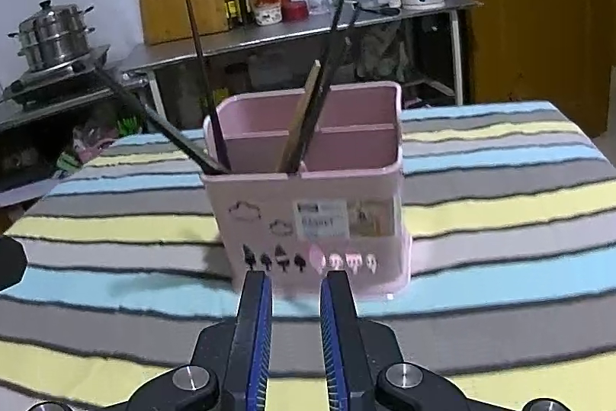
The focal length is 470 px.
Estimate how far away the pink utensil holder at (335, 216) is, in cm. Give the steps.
Real size ≈ 13.8 cm
Edge pixels: (210, 200), (402, 187)
Size in pixels = √((402 − 210)² + (200 − 187)²) = 192 px
Distance = focal length × real size ÷ size in pixels = 470 × 13.8 ÷ 192 = 33.8 cm
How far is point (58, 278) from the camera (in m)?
0.424
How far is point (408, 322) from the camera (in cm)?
31.2
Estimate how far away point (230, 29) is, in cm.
165.7
